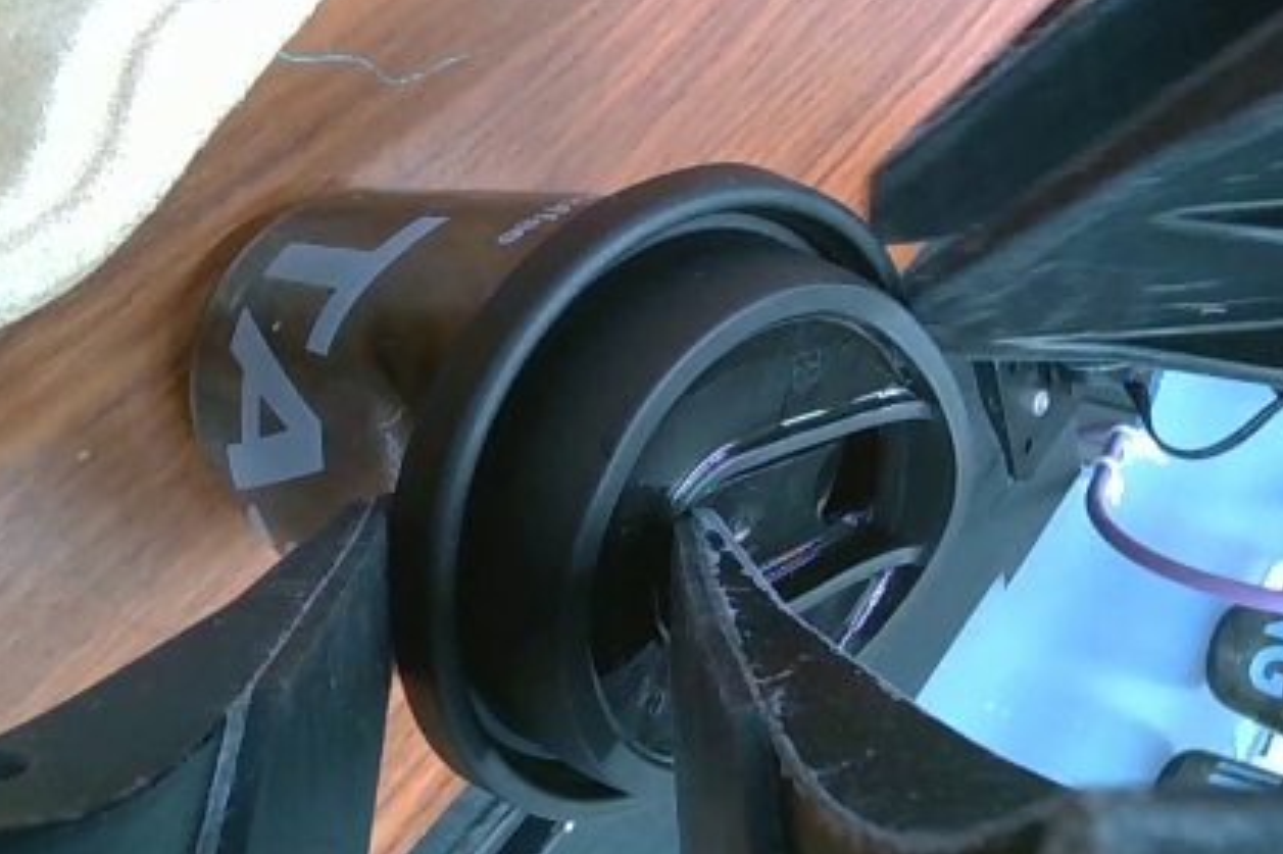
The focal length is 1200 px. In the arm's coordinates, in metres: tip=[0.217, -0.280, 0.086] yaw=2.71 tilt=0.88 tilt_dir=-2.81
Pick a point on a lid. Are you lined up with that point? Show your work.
Lid: pixel (604, 353)
Where the gripper would land, going straight down: (526, 528)
Offset right in the image ≈ 0.003 m
Offset up in the image ≈ 0.025 m
Image right, in the arm's axes = (cos(yaw), sin(yaw)) = (cos(2.71), sin(2.71)) = (-0.908, 0.418)
Image up, in the arm's axes = (-sin(yaw), cos(yaw)) = (-0.418, -0.908)
Move = offset right * image right + offset up * image up = 0.003 * (-0.908, 0.418) + 0.025 * (-0.418, -0.908) = (-0.013, -0.021) m
Target = tip + move = (0.217, -0.280) + (-0.013, -0.021) = (0.204, -0.301) m
Distance to move = sqrt((-0.013)^2 + (-0.021)^2) = 0.025 m
Lined up (within 0.02 m)? 0.025 >= 0.02, so no
